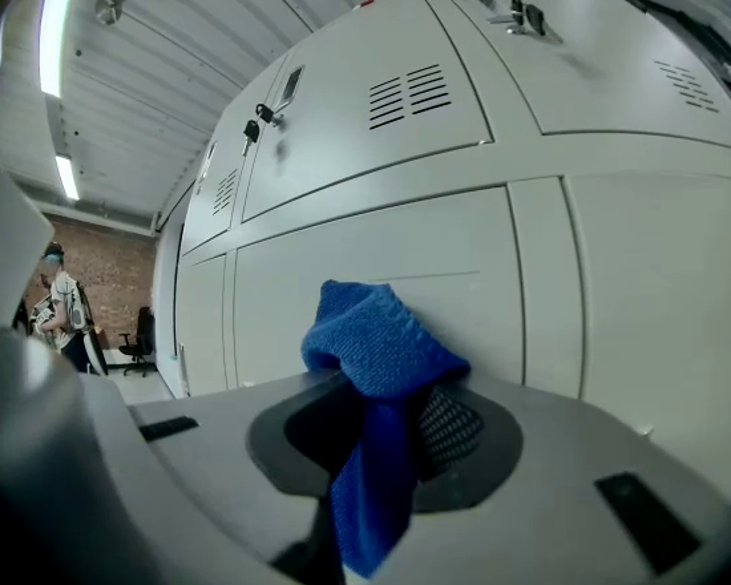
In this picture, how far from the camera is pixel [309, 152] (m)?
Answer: 0.164 m
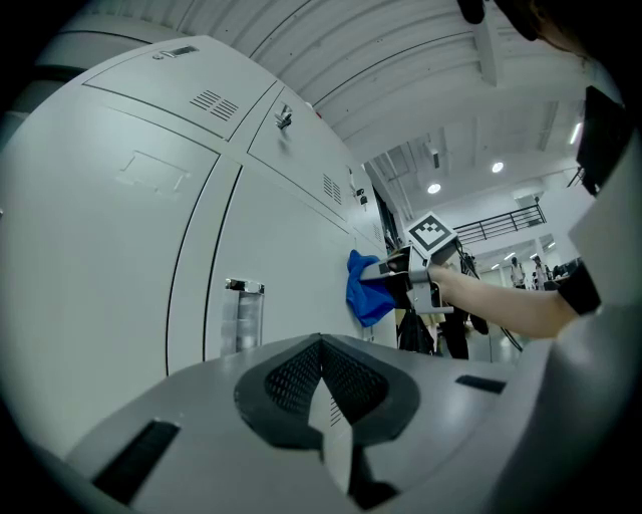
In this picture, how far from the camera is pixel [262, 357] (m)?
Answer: 0.071 m
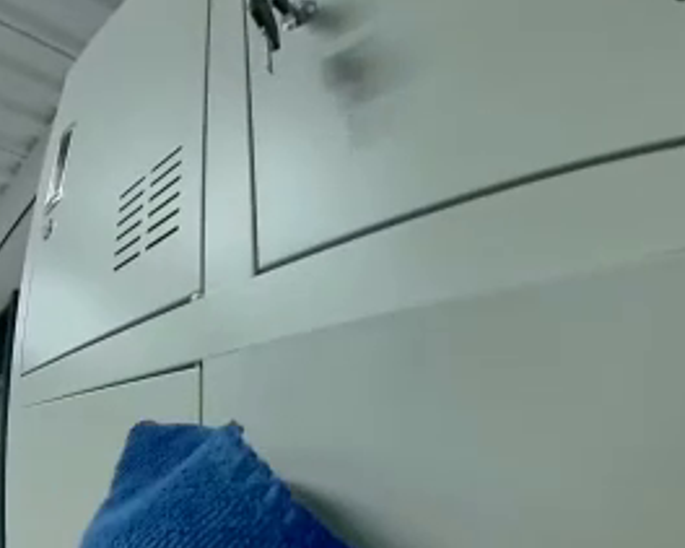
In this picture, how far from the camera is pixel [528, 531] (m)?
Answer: 0.085 m
